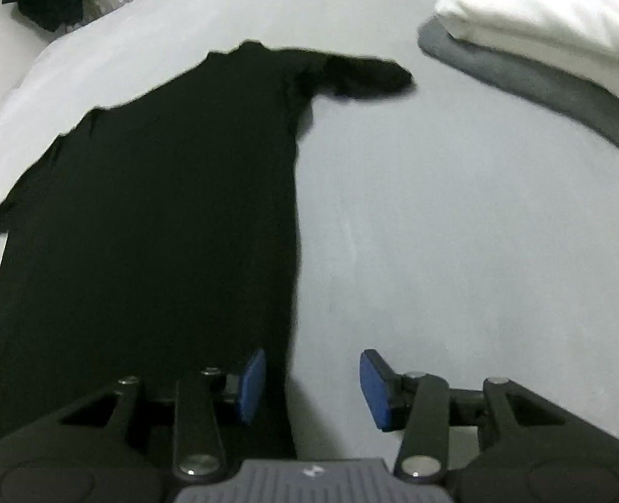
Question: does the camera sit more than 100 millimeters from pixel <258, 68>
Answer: yes

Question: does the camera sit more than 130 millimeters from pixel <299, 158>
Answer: yes

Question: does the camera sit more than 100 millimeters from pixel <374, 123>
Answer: yes

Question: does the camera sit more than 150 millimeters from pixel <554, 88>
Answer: yes

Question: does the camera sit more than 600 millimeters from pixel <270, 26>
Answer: no

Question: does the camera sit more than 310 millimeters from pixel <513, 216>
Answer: no

